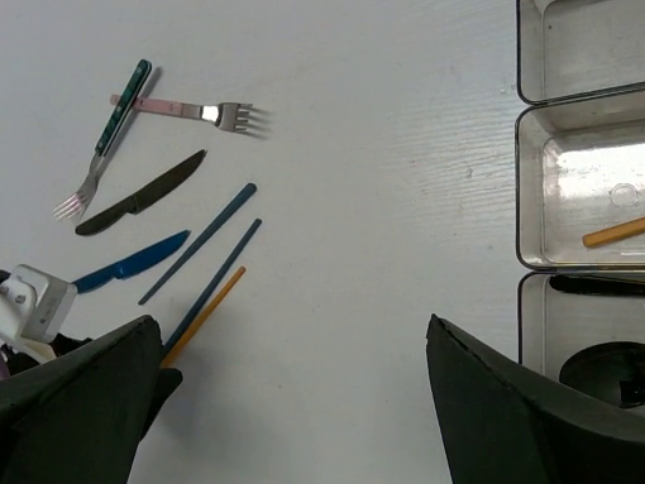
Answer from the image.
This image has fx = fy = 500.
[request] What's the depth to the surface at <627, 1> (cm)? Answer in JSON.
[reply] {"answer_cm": 27.1}
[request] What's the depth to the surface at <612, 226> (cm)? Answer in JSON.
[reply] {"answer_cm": 26.9}
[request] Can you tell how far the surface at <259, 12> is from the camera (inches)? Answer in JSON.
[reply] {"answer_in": 16.4}
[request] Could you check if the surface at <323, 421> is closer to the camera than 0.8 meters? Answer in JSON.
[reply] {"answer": true}
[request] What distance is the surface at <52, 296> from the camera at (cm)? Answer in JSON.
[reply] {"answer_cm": 29.6}
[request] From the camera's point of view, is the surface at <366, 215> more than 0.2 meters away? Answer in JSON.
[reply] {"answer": true}
